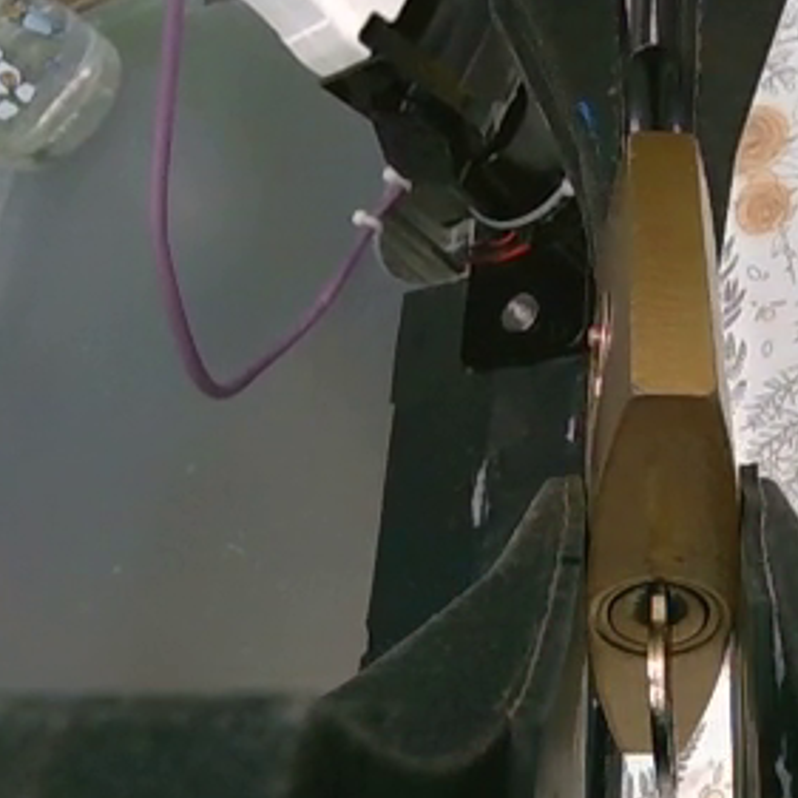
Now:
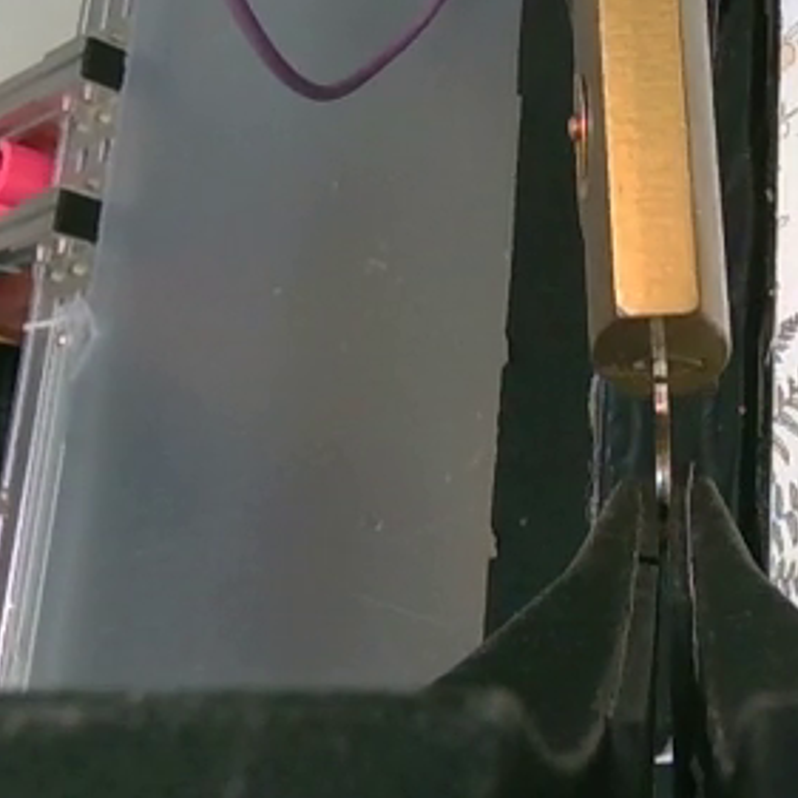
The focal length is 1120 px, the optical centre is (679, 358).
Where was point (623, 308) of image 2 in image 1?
moved
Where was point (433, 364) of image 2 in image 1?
[285, 651]
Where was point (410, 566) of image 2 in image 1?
out of view
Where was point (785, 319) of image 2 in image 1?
hidden
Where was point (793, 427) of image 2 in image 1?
hidden
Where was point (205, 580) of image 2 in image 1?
out of view
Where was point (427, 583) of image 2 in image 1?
out of view
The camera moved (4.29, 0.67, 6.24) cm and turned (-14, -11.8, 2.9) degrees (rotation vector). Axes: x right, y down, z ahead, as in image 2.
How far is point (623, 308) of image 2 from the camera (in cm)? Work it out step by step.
Match in image 1: it moved, so can't triangulate
Depth ≈ 11.6 cm
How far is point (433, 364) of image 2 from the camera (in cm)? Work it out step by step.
Match in image 1: (285, 651)
Lens distortion: small
With the camera's turn undone = (285, 651) rotated by (14, 11.8, -2.9) degrees = (547, 376)
Shift in x = 547 - 433 = 114 px
Pixels from centre = 547 - 679 = -132 px
Depth = (focal length · move right - pixels from centre · move ahead) / shift = (1120 · 4.29 - (-132) · 6.24) / 114 = (4804.8 - (-823.68)) / 114 = 5628.48 / 114 = 49.4 cm
